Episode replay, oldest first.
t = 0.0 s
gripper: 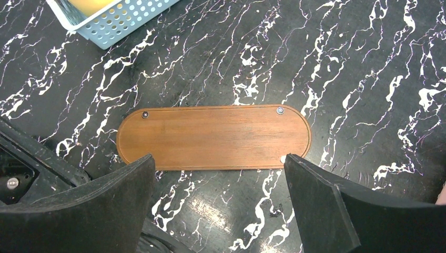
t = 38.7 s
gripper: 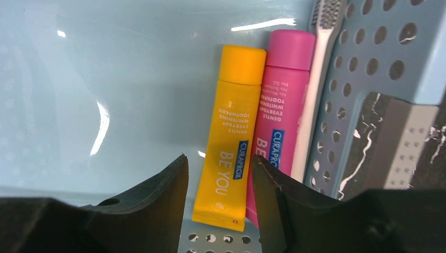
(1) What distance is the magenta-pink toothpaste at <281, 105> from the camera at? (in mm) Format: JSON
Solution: {"estimate_mm": 144}
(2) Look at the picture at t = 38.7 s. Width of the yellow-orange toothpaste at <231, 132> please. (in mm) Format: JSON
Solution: {"estimate_mm": 30}
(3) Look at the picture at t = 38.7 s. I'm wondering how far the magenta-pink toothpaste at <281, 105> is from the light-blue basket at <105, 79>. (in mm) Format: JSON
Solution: {"estimate_mm": 128}
